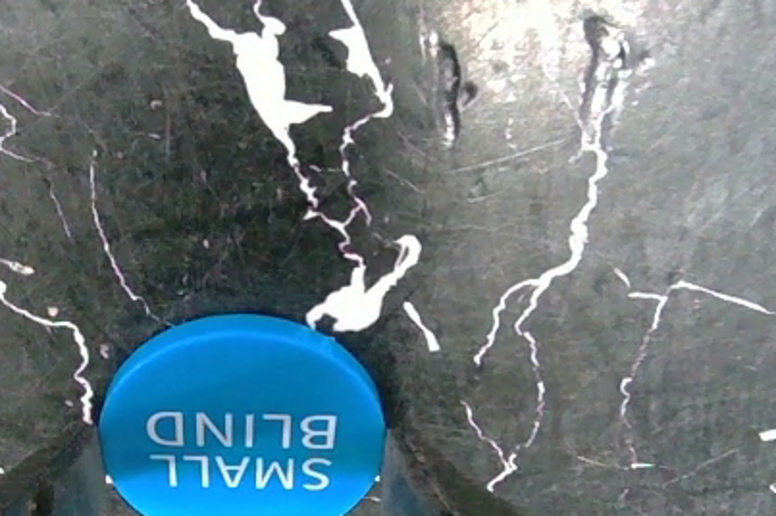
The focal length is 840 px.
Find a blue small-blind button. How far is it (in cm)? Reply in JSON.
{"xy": [239, 412], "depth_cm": 14.0}
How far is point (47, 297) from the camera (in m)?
0.134
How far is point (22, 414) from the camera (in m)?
0.148
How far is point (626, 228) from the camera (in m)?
0.130
